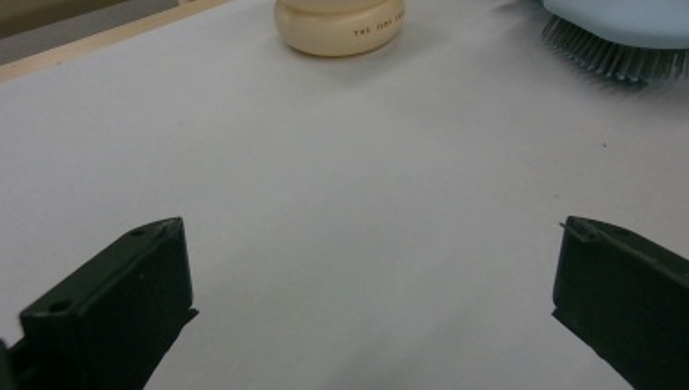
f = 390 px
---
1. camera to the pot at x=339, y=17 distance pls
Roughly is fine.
28 centimeters
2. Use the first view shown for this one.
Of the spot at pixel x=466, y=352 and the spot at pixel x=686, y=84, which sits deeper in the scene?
the spot at pixel x=686, y=84
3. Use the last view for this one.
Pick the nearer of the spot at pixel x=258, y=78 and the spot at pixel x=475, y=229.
the spot at pixel x=475, y=229
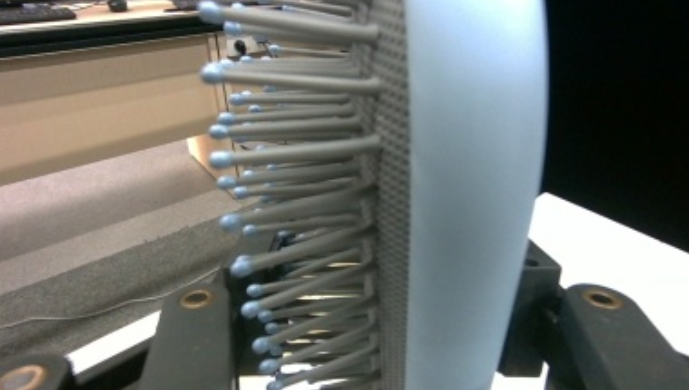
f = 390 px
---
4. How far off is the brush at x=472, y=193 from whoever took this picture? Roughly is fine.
5 centimeters
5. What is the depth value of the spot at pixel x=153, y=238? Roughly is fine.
151 centimeters
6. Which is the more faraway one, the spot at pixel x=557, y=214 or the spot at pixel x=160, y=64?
the spot at pixel x=160, y=64
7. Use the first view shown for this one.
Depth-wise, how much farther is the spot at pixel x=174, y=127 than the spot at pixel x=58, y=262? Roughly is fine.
7 centimeters
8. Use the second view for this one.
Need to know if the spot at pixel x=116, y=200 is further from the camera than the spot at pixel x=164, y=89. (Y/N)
Y
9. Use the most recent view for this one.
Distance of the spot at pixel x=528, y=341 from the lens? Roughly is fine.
8 centimeters
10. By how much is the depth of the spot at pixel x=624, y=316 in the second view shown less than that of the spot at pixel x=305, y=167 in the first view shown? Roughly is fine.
15 centimeters
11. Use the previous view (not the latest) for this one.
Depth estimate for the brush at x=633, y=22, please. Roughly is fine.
24 centimeters
